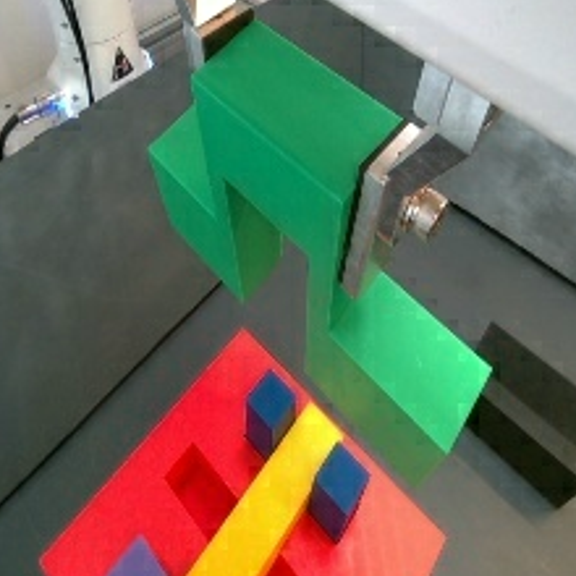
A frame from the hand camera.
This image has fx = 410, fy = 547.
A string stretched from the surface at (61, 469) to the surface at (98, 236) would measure 183 millimetres.
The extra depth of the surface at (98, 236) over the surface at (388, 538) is 91 millimetres.
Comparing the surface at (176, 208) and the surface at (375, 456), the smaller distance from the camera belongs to the surface at (176, 208).
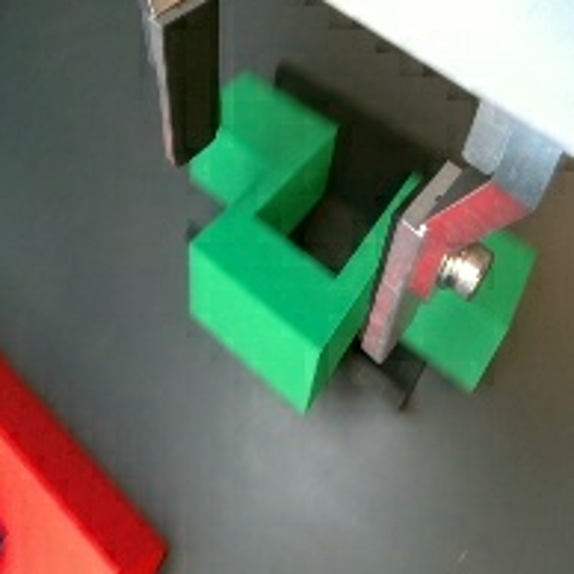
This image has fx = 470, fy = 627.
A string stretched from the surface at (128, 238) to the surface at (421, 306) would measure 190 millimetres.
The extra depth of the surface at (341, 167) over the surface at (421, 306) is 52 millimetres.
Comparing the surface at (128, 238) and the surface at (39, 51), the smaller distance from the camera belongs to the surface at (128, 238).
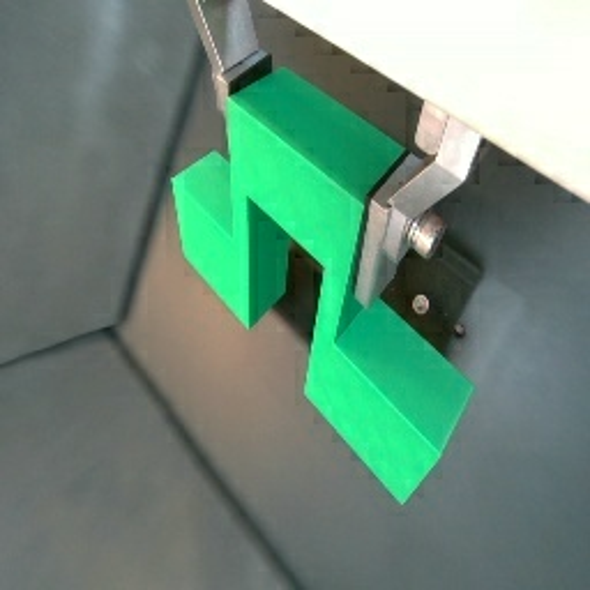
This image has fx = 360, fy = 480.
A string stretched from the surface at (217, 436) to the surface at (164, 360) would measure 81 millimetres.
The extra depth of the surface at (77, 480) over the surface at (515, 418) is 109 millimetres.
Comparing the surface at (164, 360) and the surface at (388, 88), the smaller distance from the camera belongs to the surface at (388, 88).
